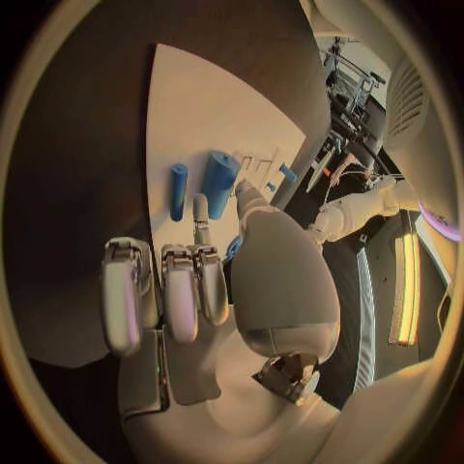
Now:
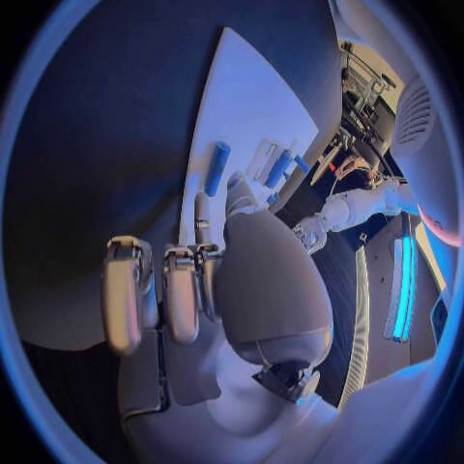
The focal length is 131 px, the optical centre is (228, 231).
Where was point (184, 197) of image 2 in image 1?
[152, 223]
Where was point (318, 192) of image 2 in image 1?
[313, 201]
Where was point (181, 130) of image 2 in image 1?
[134, 160]
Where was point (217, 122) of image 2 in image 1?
[173, 144]
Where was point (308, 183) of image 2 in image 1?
[303, 191]
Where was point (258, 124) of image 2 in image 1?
[225, 138]
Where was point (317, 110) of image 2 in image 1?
[300, 115]
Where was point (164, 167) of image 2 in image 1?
[125, 197]
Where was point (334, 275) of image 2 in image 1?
[335, 281]
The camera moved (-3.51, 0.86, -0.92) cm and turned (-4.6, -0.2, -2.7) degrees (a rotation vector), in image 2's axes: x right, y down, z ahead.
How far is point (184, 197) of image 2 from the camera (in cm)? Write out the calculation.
Same point in image 1: (152, 223)
Lens distortion: too large to triangulate
Estimated depth ≈ 14.5 cm
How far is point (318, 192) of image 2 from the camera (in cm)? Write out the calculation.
Same point in image 1: (313, 201)
Lens distortion: too large to triangulate
Estimated depth ≈ 166.0 cm
